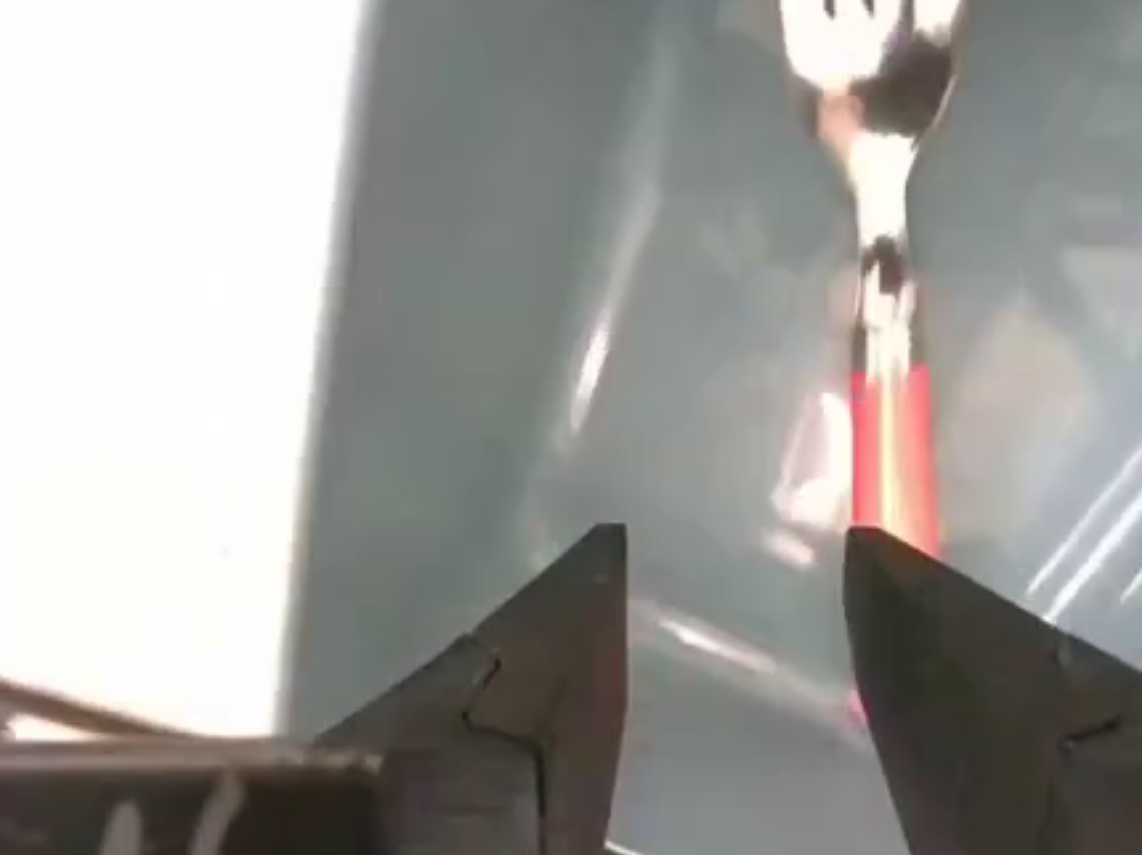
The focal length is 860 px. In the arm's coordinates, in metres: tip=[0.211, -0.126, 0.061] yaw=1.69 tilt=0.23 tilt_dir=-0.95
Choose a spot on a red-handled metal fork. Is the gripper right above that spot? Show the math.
Red-handled metal fork: at (880, 325)
Spot straight below the gripper: (782, 358)
Gap right in the picture ≈ 0.018 m
Gap up in the picture ≈ 0.008 m
Picture right, in the arm's axes = (cos(yaw), sin(yaw)) = (cos(1.69), sin(1.69)) = (-0.119, 0.993)
Picture up, in the arm's axes = (-sin(yaw), cos(yaw)) = (-0.993, -0.119)
Move = gap right * picture right + gap up * picture up = 0.018 * (-0.119, 0.993) + 0.008 * (-0.993, -0.119) = (-0.010, 0.017) m
New position = tip + move = (0.211, -0.126) + (-0.010, 0.017) = (0.201, -0.109) m
Length of the move = sqrt((-0.010)^2 + 0.017^2) = 0.01972 m
Lined up (within 0.02 m)? 0.01972 < 0.02, so yes
